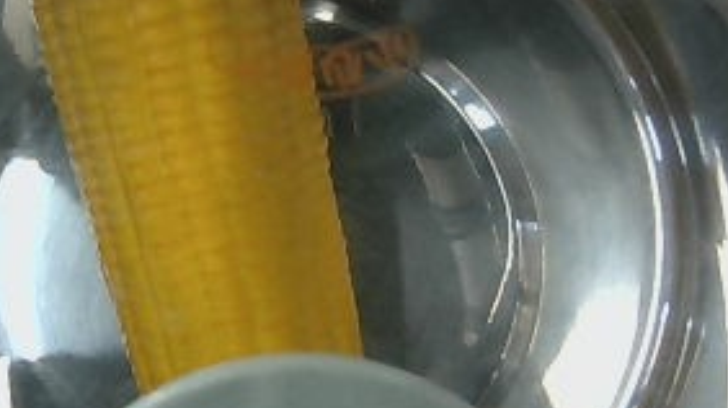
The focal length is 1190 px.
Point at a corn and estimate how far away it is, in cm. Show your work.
Position in the image: (202, 161)
Edge pixels: (70, 153), (319, 95)
Apparent size = sqrt((319 - 70)**2 + (153 - 95)**2) = 256 px
Physical size ~ 4.8 cm
Depth = focal length * physical size / apparent size = 1190 * 4.8 / 256 = 22.3 cm
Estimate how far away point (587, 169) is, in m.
0.26
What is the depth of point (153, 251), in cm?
22.1
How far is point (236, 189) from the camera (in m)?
0.21
